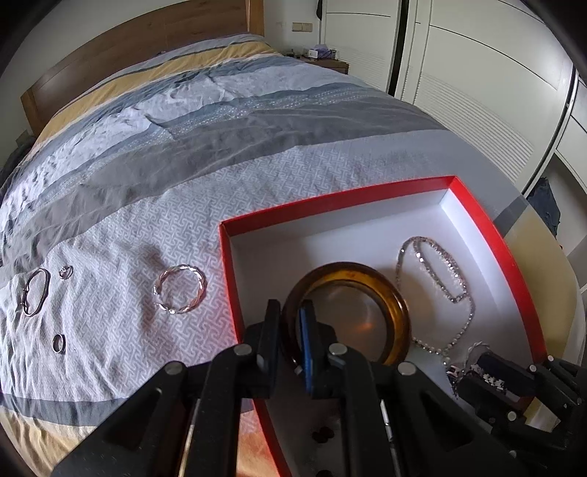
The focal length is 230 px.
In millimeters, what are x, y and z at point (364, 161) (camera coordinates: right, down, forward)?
(78, -91, 217)

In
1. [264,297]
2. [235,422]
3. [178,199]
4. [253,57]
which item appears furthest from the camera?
[253,57]

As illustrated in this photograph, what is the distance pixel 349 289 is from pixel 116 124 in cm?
64.5

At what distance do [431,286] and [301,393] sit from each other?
120mm

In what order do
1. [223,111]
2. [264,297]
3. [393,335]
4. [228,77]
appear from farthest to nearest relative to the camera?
[228,77] > [223,111] > [264,297] > [393,335]

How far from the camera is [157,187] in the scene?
8.03 inches

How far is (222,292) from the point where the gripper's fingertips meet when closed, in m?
0.047

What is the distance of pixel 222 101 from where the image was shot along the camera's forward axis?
14.19 inches

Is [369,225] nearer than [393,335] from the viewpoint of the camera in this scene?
No

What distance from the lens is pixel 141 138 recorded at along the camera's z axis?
0.979 ft

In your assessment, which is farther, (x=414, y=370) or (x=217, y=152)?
(x=217, y=152)

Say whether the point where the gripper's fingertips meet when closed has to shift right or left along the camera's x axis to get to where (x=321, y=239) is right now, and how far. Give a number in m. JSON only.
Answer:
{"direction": "right", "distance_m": 0.023}

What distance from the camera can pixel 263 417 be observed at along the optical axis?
3.13 inches

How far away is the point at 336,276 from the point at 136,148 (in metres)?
0.353

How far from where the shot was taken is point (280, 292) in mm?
144

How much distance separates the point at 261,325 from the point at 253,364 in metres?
0.027

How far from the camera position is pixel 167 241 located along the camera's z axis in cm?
16.6

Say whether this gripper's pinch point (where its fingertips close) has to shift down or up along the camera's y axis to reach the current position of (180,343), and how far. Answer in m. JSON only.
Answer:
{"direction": "down", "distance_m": 0.028}

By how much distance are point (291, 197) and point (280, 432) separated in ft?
0.572

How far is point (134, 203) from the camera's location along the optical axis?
0.190 metres

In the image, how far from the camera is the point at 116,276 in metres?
0.147

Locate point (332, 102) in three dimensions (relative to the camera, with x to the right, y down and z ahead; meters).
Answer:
(0.076, -0.261, 0.343)

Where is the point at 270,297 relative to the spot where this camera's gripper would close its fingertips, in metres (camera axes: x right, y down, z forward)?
(-0.013, -0.003, 0.012)

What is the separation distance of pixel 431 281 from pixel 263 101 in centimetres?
38.4

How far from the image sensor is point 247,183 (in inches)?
7.84

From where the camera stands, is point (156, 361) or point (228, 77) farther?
point (228, 77)

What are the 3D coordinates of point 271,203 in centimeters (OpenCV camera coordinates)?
(-1.6, -3.6, 18.5)
